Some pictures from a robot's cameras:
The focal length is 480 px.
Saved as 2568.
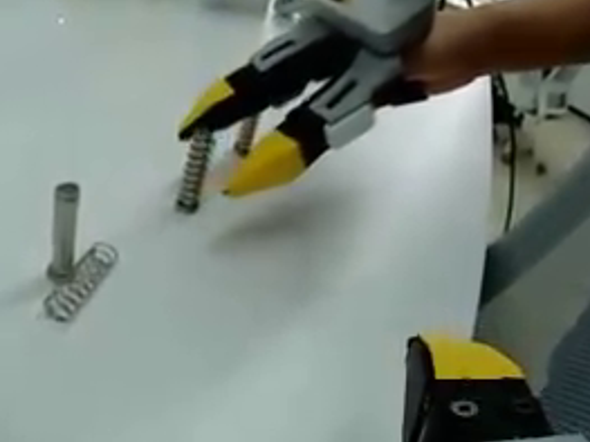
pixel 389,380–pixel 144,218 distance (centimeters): 18
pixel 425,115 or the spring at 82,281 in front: spring at 82,281
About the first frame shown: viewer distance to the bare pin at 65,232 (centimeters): 21
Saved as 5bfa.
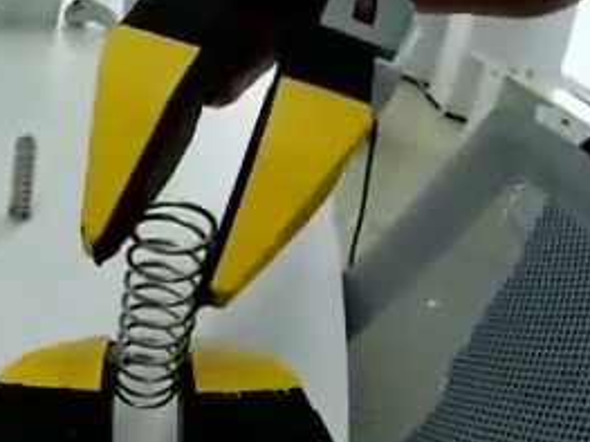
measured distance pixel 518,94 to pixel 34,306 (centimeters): 402
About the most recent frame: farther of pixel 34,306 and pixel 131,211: pixel 34,306
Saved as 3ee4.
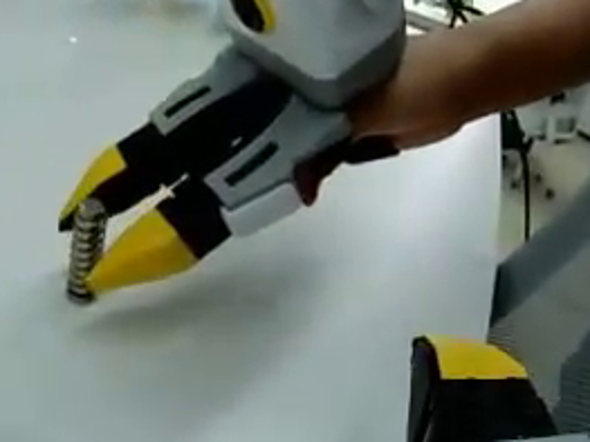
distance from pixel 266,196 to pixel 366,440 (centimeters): 13
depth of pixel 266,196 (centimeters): 20
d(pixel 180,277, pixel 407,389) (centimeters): 14
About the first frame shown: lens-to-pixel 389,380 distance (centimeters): 24
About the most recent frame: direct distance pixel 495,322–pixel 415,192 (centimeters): 15
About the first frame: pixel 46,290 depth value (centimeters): 22
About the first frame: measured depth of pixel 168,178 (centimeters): 33
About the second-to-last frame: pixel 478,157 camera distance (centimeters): 31
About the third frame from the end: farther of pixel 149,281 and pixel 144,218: pixel 144,218
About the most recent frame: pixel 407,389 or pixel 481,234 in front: pixel 407,389
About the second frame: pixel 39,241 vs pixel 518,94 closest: pixel 39,241
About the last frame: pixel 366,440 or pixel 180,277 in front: pixel 366,440
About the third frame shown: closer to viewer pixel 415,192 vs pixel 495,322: pixel 495,322
